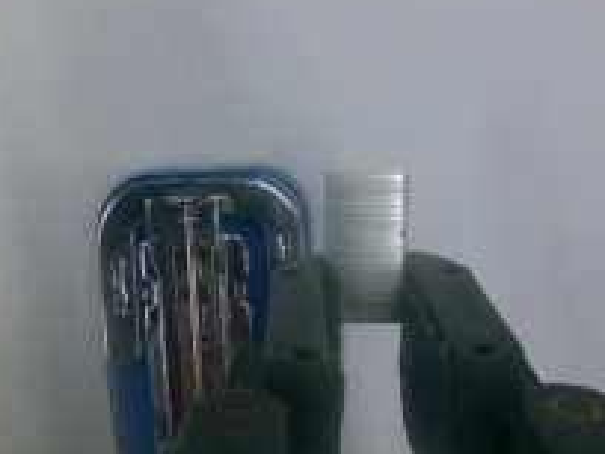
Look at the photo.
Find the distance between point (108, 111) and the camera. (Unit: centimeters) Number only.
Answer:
18.1
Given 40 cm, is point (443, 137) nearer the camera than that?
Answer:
Yes.
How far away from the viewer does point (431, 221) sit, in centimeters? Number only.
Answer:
18.2
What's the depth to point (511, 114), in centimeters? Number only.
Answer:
18.3
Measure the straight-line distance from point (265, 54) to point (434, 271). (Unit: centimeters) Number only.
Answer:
9.7
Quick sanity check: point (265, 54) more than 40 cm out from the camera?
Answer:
No.
